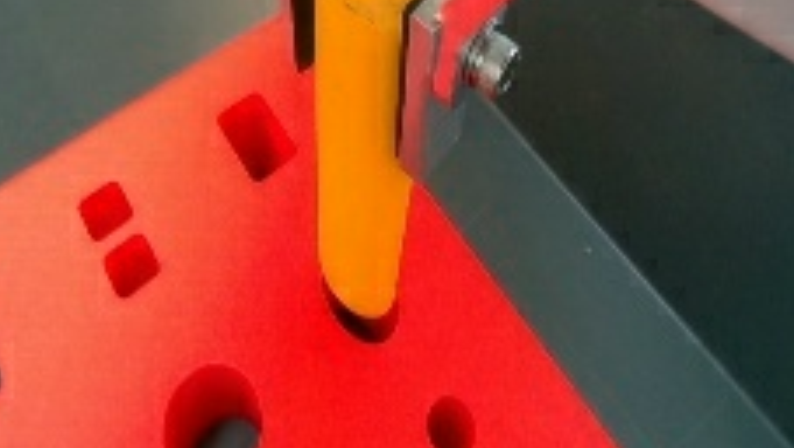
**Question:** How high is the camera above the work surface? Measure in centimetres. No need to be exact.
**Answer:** ~25 centimeters

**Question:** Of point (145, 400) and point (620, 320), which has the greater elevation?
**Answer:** Point (145, 400)

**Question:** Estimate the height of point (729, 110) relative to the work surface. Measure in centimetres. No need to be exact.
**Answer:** ~7 centimeters

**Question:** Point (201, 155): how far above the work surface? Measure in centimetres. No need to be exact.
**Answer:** ~5 centimeters

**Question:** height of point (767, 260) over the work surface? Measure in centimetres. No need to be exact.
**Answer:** ~4 centimeters

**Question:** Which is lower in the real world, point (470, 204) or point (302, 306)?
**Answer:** Point (470, 204)

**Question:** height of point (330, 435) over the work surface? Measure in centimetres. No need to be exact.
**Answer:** ~5 centimeters

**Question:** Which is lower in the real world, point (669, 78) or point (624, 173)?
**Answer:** Point (624, 173)

